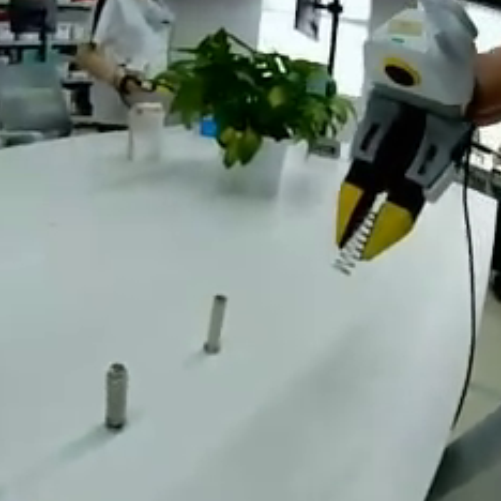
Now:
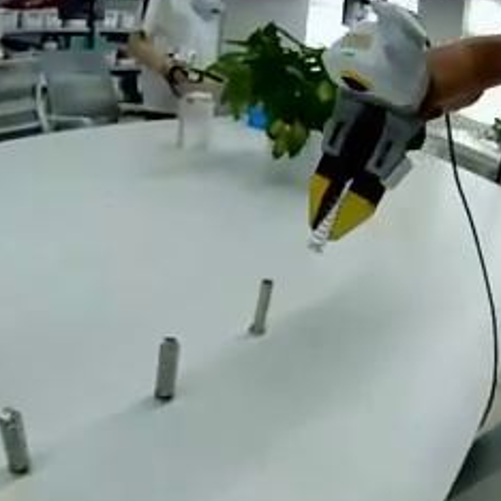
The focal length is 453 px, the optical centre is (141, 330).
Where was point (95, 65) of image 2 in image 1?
[47, 78]
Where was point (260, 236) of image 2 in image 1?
[214, 250]
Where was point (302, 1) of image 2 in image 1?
[254, 7]
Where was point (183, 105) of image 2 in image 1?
[132, 116]
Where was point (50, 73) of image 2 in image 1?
[2, 88]
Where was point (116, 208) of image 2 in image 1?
[65, 226]
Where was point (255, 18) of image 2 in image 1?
[205, 26]
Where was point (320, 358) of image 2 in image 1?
[278, 374]
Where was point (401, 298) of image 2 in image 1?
[360, 305]
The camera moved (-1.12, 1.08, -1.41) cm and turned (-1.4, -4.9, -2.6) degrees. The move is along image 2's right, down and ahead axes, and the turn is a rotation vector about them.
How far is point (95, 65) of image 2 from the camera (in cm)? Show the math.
In image 1: (47, 78)
Lens distortion: too large to triangulate
Estimated depth ≈ 230.1 cm
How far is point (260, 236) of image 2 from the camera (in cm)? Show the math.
In image 1: (214, 250)
Lens distortion: small
Without the rotation = (214, 250) rotated by (1.4, 4.9, 2.6) degrees = (259, 241)
Parallax in y = 241 − 236 = 5 px, too small to triangulate
Estimated depth ≈ 64.0 cm
